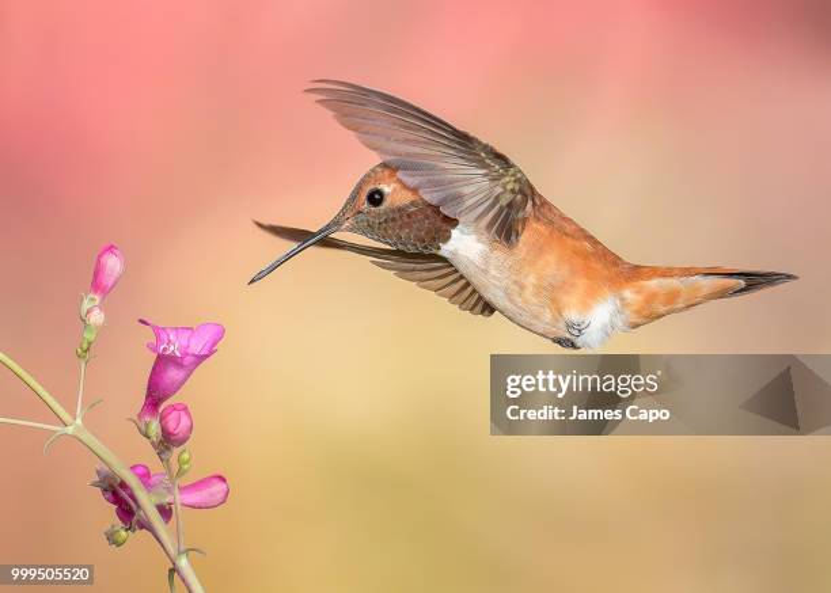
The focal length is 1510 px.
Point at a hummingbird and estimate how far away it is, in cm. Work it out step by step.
Location: (493, 231)
Edge pixels: (310, 92), (790, 280)
Apparent size = √((790 − 310)² + (280 − 92)²) = 516 px
Real size ≈ 8.7 cm
Distance = focal length × real size / apparent size = 1510 × 8.7 / 516 = 25.5 cm
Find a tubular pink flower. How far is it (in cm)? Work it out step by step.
Location: (156, 486)
Edge pixels: (102, 494), (228, 491)
Apparent size = √((228 − 102)² + (494 − 491)²) = 126 px
Real size ≈ 1.8 cm
Distance = focal length × real size / apparent size = 1510 × 1.8 / 126 = 21.6 cm
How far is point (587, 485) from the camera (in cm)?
30.3
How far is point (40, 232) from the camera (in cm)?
30.8
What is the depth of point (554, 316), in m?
0.259
